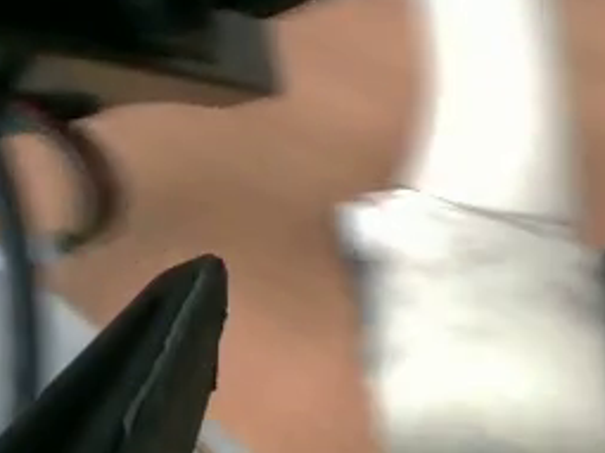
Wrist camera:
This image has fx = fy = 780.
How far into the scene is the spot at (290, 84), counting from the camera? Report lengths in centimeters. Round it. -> It's roughly 91 centimeters from the lens.
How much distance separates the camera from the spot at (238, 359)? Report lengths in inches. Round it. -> 25 inches or so.
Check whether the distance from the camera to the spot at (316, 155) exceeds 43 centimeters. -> yep
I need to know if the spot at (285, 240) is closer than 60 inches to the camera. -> yep
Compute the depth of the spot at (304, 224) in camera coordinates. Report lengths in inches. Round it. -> 29 inches or so.
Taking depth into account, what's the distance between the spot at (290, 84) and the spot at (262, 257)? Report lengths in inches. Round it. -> Looks like 11 inches.
